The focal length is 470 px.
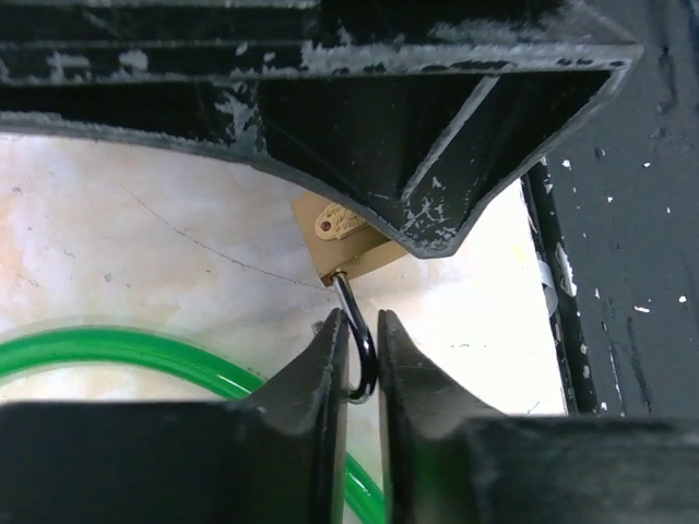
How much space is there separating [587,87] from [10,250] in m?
0.20

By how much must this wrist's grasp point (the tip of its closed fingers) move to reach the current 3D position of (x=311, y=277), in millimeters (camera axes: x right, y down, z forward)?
(-18, -14, 22)

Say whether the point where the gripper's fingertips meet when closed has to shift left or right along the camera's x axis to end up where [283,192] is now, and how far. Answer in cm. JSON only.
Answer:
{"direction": "left", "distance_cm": 2.9}

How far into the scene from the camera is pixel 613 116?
0.16 meters

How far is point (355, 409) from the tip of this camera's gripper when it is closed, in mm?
38

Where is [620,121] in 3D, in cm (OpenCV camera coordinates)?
(9.5, -4.9, 16.1)

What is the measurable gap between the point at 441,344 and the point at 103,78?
137 millimetres

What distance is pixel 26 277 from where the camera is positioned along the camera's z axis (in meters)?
0.18

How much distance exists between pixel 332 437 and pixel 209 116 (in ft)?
0.20

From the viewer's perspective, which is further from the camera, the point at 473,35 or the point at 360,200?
the point at 360,200

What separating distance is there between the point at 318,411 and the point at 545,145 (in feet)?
0.22

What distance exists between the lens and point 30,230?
18.3 centimetres

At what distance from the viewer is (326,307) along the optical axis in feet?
0.56

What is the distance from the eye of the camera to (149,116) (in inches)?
2.67

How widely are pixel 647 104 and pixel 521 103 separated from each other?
0.336ft

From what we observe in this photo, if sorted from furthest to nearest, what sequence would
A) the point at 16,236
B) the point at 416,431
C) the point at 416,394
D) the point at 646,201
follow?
the point at 16,236, the point at 646,201, the point at 416,394, the point at 416,431

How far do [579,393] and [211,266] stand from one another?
0.454 ft

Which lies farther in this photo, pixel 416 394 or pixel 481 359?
pixel 481 359

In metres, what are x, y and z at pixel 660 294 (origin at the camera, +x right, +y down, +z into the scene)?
(0.106, 0.011, 0.157)

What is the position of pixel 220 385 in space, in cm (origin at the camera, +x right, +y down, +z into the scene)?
(-4.5, 4.3, 16.4)

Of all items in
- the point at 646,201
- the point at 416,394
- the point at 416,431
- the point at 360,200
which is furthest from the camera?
the point at 646,201

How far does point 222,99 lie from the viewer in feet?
0.23

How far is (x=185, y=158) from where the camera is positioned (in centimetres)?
17.8

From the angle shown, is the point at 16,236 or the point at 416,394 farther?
the point at 16,236

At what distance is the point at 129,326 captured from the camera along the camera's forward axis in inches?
6.98

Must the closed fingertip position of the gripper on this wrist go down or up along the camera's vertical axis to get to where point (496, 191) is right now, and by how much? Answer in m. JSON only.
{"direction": "up", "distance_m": 0.037}

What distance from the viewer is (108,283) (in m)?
0.18
